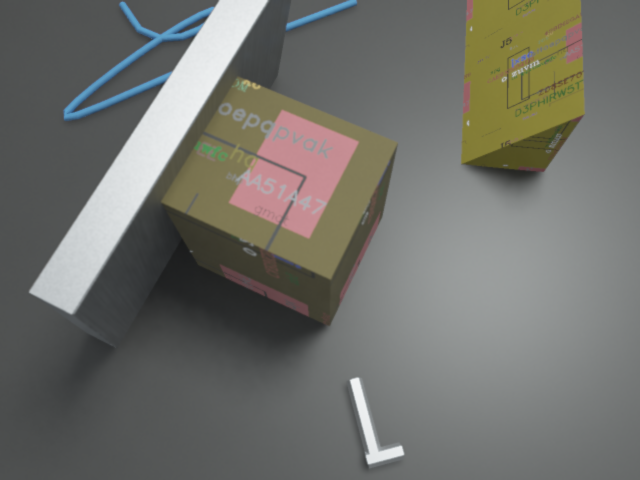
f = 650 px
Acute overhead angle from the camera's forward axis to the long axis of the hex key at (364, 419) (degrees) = 13
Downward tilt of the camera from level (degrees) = 70
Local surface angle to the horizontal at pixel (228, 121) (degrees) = 0
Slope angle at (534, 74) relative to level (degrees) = 53
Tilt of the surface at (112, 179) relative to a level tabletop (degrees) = 10
